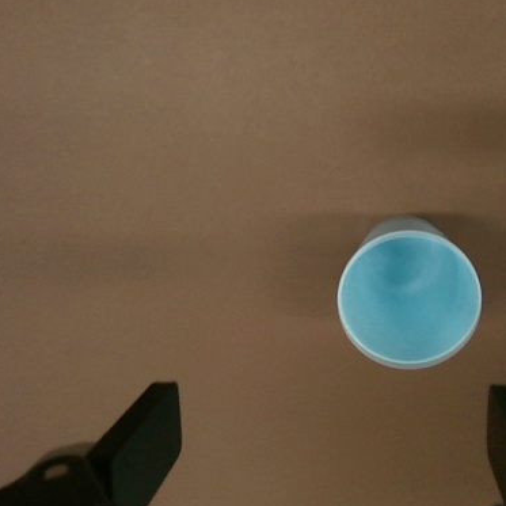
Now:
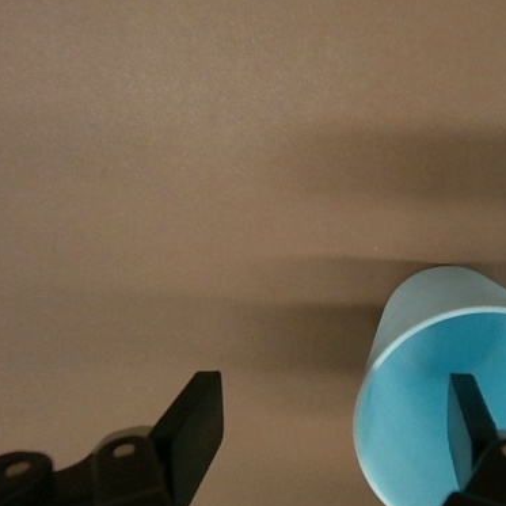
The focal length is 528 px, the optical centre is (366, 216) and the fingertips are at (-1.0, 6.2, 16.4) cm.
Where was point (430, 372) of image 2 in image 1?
[387, 279]
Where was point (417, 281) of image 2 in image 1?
[379, 223]
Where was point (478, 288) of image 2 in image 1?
[413, 225]
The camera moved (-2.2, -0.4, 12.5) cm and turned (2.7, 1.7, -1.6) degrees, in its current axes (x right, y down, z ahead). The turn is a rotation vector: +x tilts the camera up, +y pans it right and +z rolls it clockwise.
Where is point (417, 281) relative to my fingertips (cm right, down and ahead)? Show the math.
In image 1: (379, 223)
Lens distortion: small
Corrected for the turn = (379, 223) rotated by (-2.7, -1.7, 1.6) degrees = (363, 248)
Parallax in x = 363 - 417 = -54 px
Pixels from centre = 363 - 366 = -3 px
Depth = (focal length · move right - pixels from centre · move ahead) / parallax = (528 · (-2.2) - (-3) · 12.5) / (-54) = (-1161.6 - (-37.5)) / (-54) = -1124.1 / (-54) = 20.8 cm
Right of the camera = (x - centre x) · depth / focal length = (417 - 366) · 20.8 / 528 = 2.0 cm
Down from the camera = (y - centre y) · depth / focal length = (281 - 216) · 20.8 / 528 = 2.6 cm
From the fingertips = (right, down, depth) - fingertips = (2.0, 2.6, 20.8) - (-1.0, 6.2, 16.4) = (3.0, -3.6, 4.4) cm
Is that point where the fingertips would close? no
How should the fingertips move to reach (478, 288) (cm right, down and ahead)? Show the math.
In image 1: (413, 225)
Lens distortion: small
Corrected for the turn = (413, 225) rotated by (-2.7, -1.7, 1.6) degrees = (397, 251)
Parallax in x = 397 - 478 = -81 px
Pixels from centre = 397 - 366 = 31 px
Depth = (focal length · move right - pixels from centre · move ahead) / parallax = (528 · (-2.2) - 31 · 12.5) / (-81) = (-1161.6 - 387.5) / (-81) = -1549.1 / (-81) = 19.1 cm
Right of the camera = (x - centre x) · depth / focal length = (478 - 366) · 19.1 / 528 = 4.1 cm
Down from the camera = (y - centre y) · depth / focal length = (288 - 216) · 19.1 / 528 = 2.6 cm
From the fingertips = (right, down, depth) - fingertips = (4.1, 2.6, 19.1) - (-1.0, 6.2, 16.4) = (5.1, -3.6, 2.7) cm
Is that point where the fingertips would close? no
